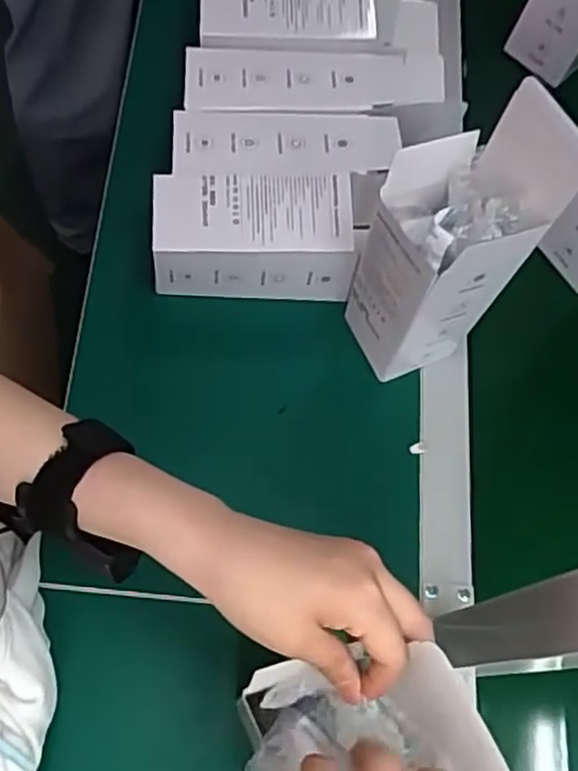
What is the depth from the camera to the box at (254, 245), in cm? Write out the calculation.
Opposite edges: (152, 235), (355, 238)
True span across the line of sight ~ 17.3 cm
Apparent span = sqrt((355 - 152)**2 + (238 - 235)**2) = 203 px
Focal length ~ 710 px
Depth = focal length * true span / apparent span = 710 * 17.3 / 203 = 60.5 cm
